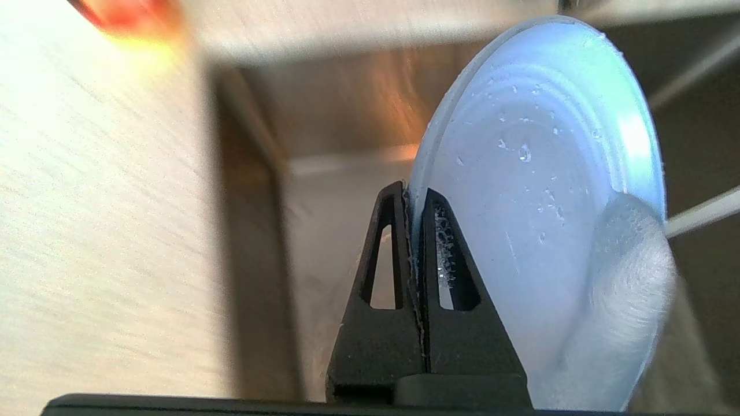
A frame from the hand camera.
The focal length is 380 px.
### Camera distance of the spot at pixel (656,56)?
0.356 m

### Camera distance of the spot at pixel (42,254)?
0.217 m

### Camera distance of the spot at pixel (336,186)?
0.440 m

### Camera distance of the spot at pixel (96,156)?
0.232 m

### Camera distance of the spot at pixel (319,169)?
0.441 m

